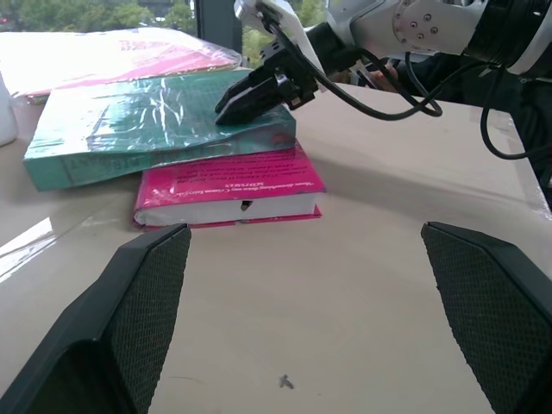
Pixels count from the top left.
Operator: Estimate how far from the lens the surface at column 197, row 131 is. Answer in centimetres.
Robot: About 31.6 centimetres.
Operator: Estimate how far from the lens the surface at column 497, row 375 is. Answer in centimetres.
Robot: About 6.9 centimetres.
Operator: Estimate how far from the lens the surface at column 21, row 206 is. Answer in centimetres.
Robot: About 27.8 centimetres.
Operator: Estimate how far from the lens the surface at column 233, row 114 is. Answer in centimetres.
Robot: About 31.8 centimetres.
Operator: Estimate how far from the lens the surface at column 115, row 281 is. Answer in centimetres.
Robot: About 6.6 centimetres.
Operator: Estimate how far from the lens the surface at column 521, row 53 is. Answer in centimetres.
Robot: About 26.0 centimetres.
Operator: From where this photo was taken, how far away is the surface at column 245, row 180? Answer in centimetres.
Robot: About 29.6 centimetres.
